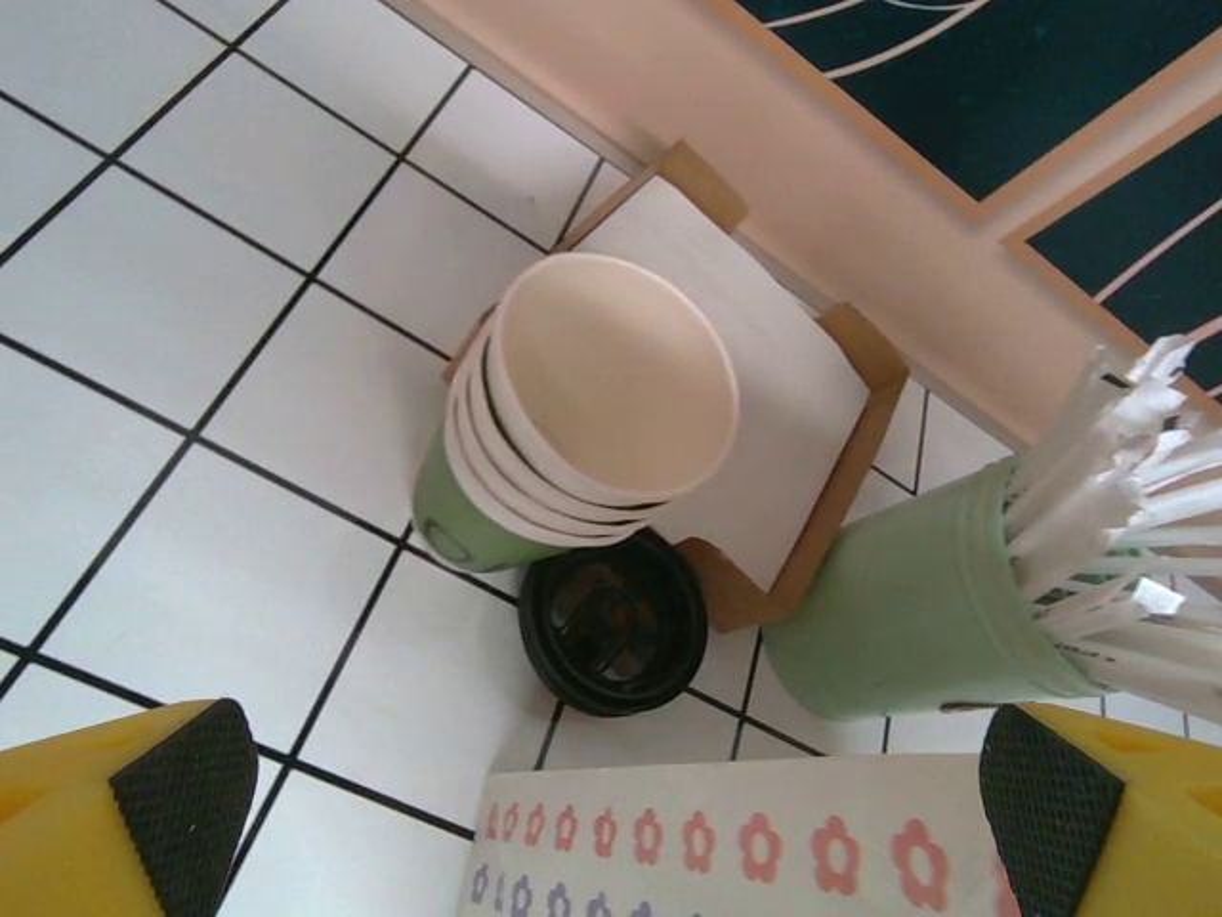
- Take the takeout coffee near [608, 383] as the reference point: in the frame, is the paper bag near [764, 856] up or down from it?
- Down.
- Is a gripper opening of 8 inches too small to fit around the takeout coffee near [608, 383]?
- No.
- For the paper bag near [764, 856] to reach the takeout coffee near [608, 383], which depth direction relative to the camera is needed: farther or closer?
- Farther.
